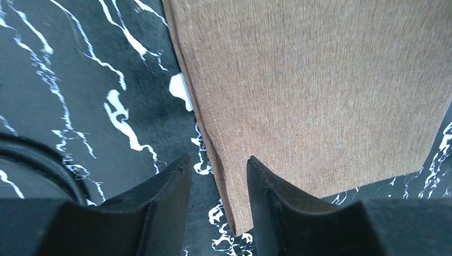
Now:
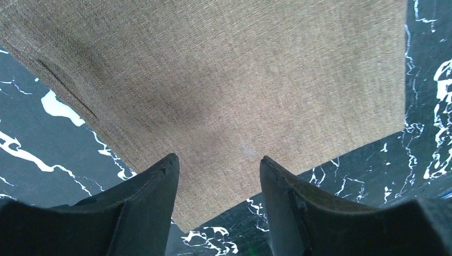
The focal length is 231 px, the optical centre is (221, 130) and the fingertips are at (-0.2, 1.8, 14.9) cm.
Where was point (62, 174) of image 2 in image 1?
[146, 155]
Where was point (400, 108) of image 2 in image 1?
[426, 154]
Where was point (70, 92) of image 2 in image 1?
[191, 82]
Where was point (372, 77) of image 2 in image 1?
[419, 127]
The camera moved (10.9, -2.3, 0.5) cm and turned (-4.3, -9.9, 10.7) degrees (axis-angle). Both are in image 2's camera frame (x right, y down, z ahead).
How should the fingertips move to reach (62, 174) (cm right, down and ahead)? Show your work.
Match in image 1: (146, 155)
Lens distortion: small
Corrected for the turn = (146, 155) rotated by (4.3, 9.9, -10.7) degrees = (192, 146)
Shift in x = 192 - 62 = 130 px
Pixels from centre = 192 - 221 = -29 px
Depth = (focal length * move right - pixels from centre * move ahead) / shift = (231 * 10.9 - (-29) * 0.5) / 130 = (2517.9 - (-14.5)) / 130 = 2532.4 / 130 = 19.5 cm
Right of the camera: about -13.7 cm
Down from the camera: about 3.8 cm
From the fingertips = (right, down, depth) - fingertips = (-13.7, 3.8, 19.5) - (-0.2, 1.8, 14.9) = (-13.5, 2.0, 4.6) cm
Between the fingers? no
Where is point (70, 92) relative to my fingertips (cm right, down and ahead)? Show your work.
Match in image 1: (191, 82)
Lens distortion: small
Corrected for the turn = (191, 82) rotated by (4.3, 9.9, -10.7) degrees = (221, 67)
Shift in x = 221 - 70 = 151 px
Pixels from centre = 221 - 221 = 0 px
Depth = (focal length * move right - pixels from centre * move ahead) / shift = (231 * 10.9 - 0 * 0.5) / 151 = (2517.9 - 0) / 151 = 2517.9 / 151 = 16.7 cm
Right of the camera: about -11.1 cm
Down from the camera: about -2.8 cm
From the fingertips = (right, down, depth) - fingertips = (-11.1, -2.8, 16.7) - (-0.2, 1.8, 14.9) = (-10.9, -4.6, 1.8) cm
Between the fingers? no
